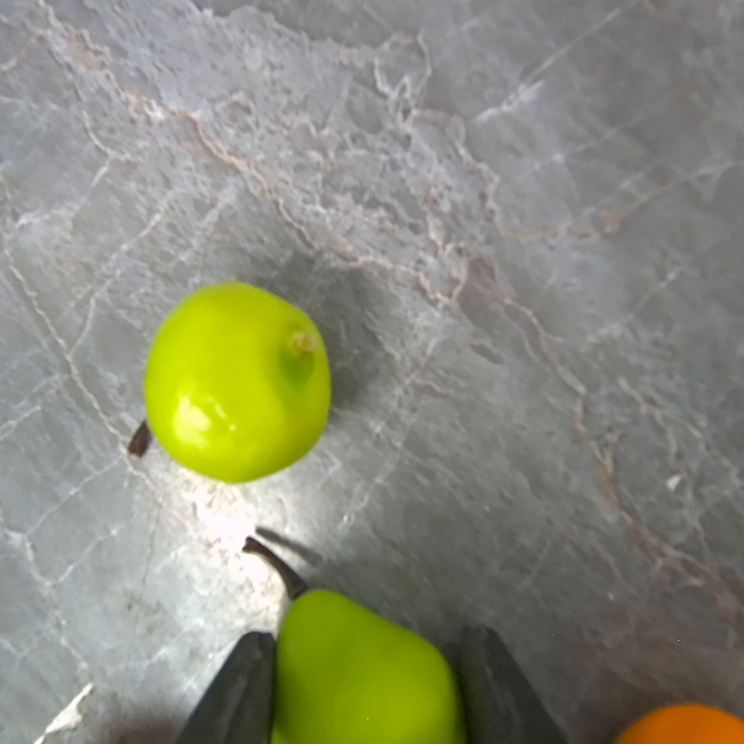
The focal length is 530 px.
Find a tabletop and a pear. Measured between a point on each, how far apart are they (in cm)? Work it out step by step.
Tabletop: pixel (688, 212), depth ~ 9.0 cm
Pear: pixel (362, 710), depth ~ 7.6 cm
Offset in the image plane ~ 8.9 cm
Depth offset = 9.0 - 7.6 = 1.4 cm
Distance = sqrt(offset in the image plane**2 + depth offset**2) = sqrt(8.9**2 + 1.4**2) = 9.0 cm
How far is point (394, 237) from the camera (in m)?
0.098
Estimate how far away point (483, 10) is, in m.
0.095
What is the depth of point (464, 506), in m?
0.097
